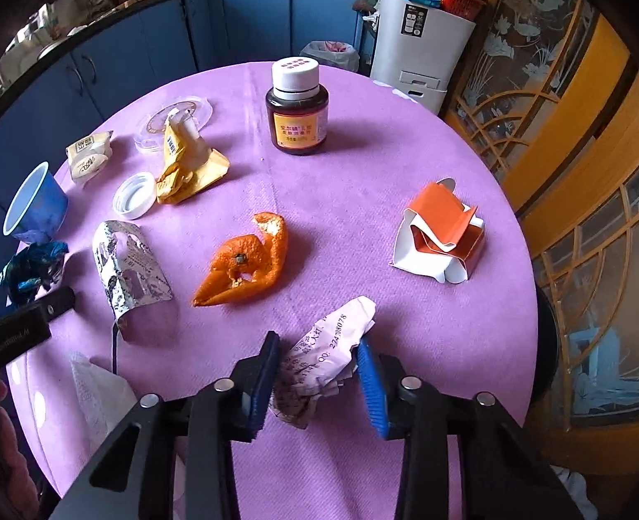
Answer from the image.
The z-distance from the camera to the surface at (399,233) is 13.7 cm.
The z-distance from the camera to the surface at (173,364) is 11.4 cm.
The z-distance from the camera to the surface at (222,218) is 15.4 cm.
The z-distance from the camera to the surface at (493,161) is 72.0 cm.
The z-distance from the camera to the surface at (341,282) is 13.8 cm.
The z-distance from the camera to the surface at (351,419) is 10.7 cm.
